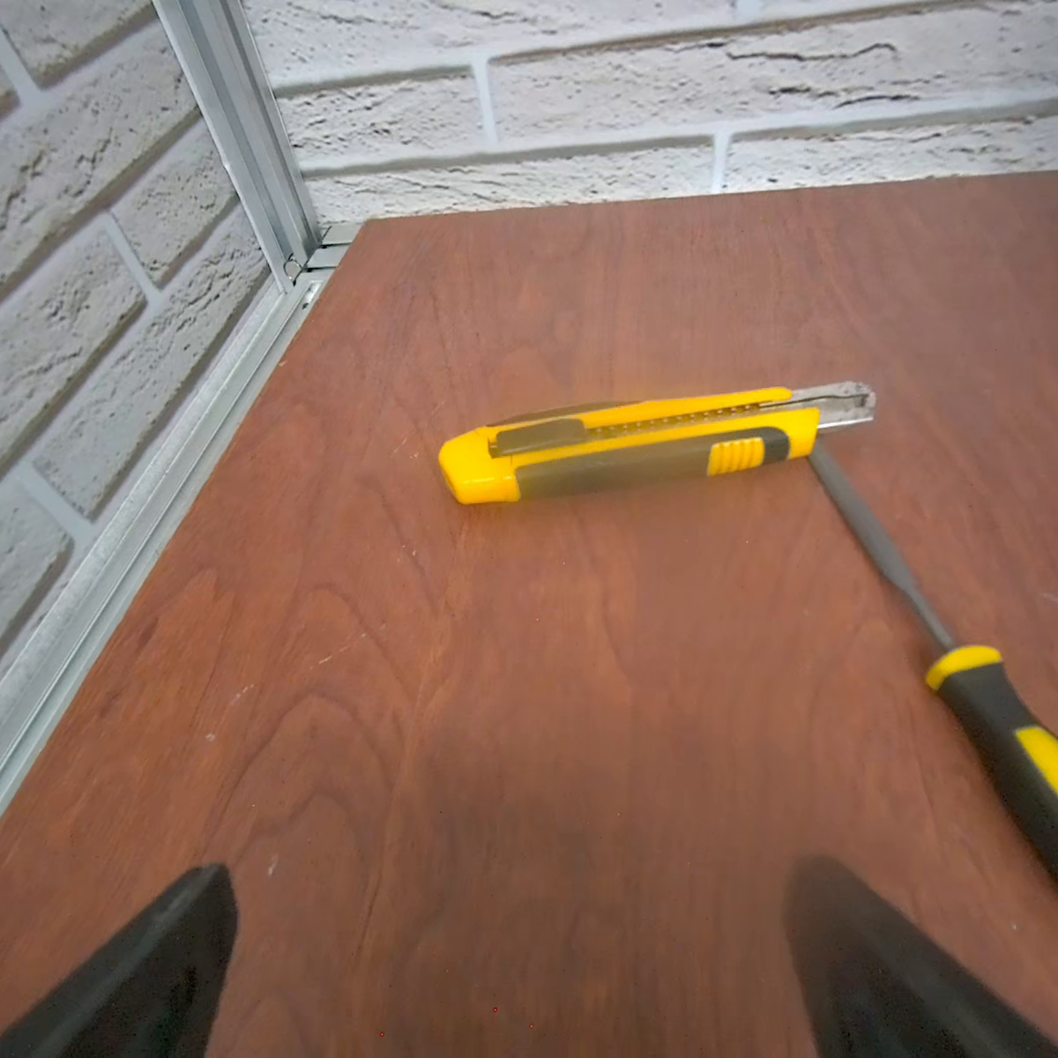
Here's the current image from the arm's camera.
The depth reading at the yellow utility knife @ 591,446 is 21.7 cm.
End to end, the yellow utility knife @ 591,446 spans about 15.9 cm.
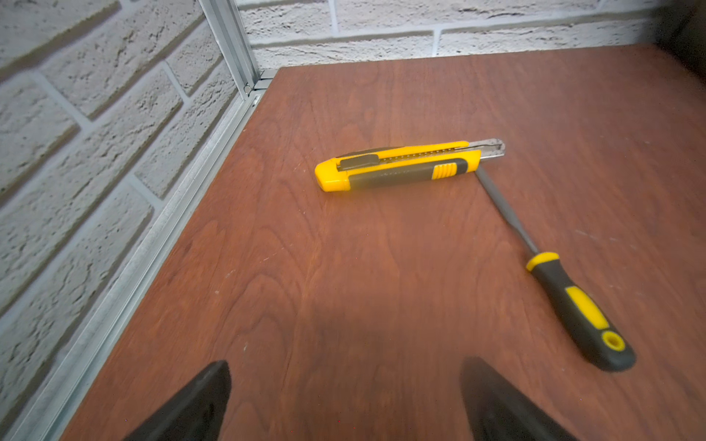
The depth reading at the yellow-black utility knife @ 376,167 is 20.9 cm.
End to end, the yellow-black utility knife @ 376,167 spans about 15.8 cm.
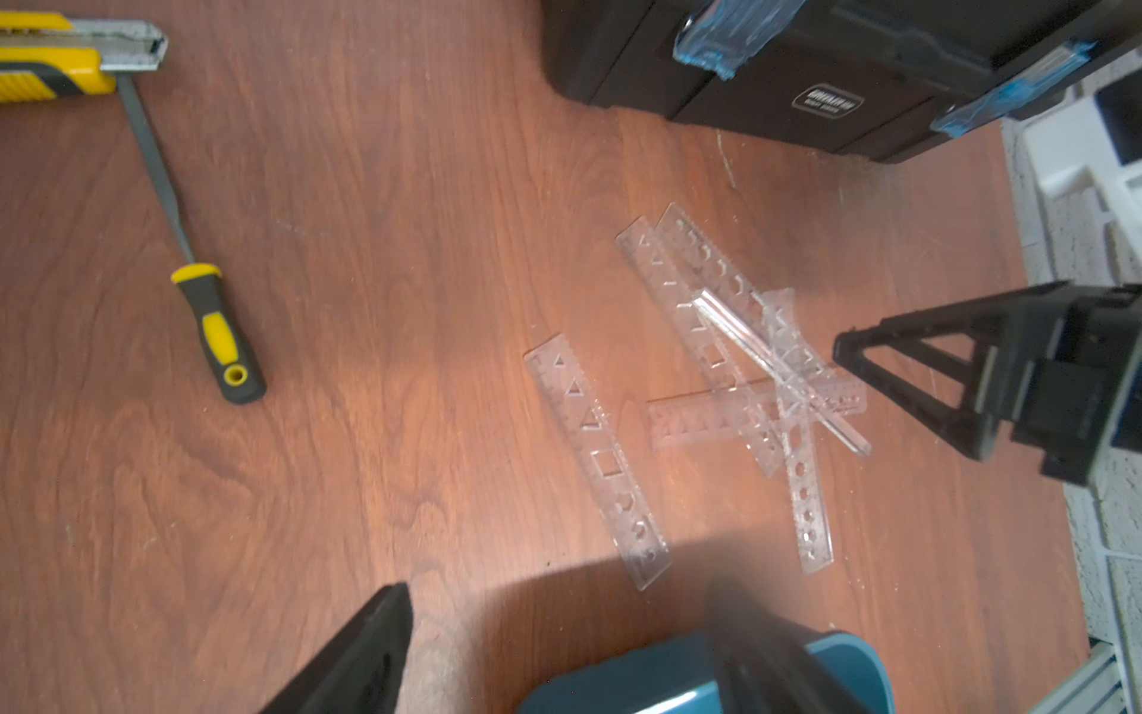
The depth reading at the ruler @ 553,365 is 25.2 cm.
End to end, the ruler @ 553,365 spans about 16.2 cm.
